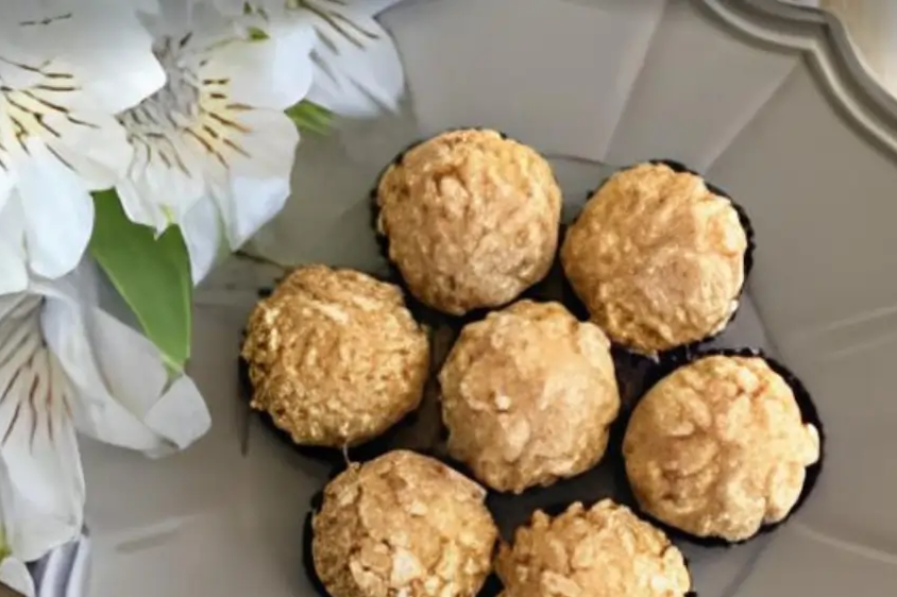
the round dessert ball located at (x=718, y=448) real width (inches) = 1.3
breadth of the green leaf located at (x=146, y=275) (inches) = 0.5
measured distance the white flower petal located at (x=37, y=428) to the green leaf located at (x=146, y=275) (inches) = 1.3
